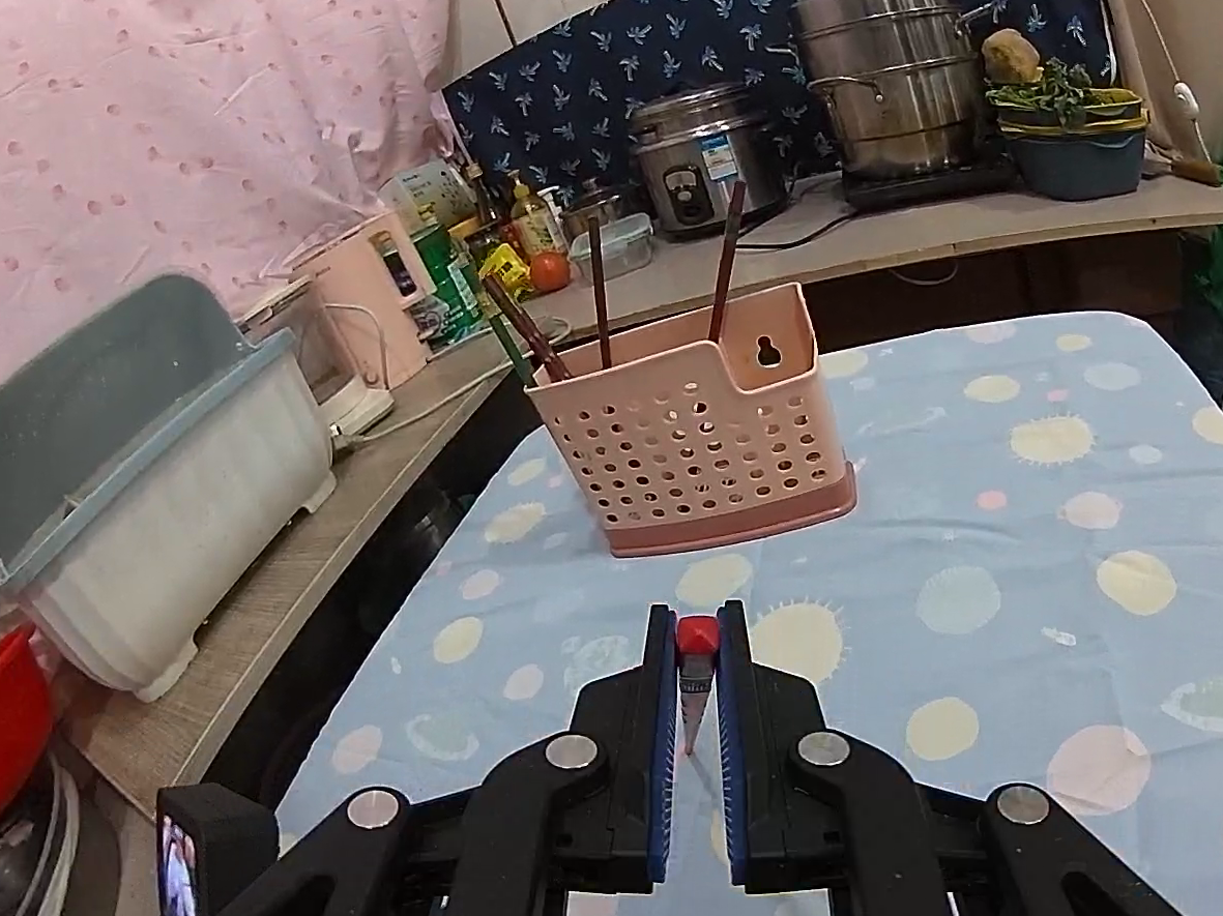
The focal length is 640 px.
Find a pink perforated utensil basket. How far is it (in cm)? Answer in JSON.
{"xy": [695, 443], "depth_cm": 41.0}
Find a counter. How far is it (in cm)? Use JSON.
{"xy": [903, 239], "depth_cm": 78.2}
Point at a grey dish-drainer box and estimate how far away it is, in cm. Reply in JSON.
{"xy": [147, 475], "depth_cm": 39.0}
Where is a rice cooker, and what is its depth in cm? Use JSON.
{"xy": [706, 160], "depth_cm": 100.2}
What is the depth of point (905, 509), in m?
0.409
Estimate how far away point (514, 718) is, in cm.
37.4
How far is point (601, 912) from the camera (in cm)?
24.8
